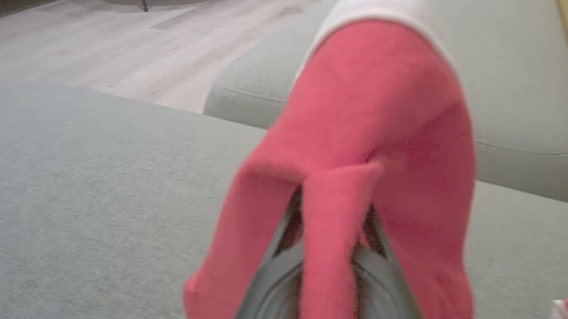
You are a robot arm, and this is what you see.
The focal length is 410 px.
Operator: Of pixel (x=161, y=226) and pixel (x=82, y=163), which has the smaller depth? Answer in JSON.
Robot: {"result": "pixel (x=161, y=226)"}
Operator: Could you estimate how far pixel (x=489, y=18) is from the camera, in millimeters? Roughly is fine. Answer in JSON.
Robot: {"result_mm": 777}
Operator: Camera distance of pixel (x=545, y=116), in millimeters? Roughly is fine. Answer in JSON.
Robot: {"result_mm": 510}
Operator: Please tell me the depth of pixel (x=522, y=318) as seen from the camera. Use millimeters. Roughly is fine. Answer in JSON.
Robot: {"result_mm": 233}
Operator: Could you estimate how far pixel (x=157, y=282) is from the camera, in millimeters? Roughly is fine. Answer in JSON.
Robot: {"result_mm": 274}
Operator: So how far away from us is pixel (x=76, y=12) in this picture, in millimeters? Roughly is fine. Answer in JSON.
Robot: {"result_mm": 2119}
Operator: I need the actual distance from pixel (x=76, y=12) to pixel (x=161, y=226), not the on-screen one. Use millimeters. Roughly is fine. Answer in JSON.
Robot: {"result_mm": 2166}
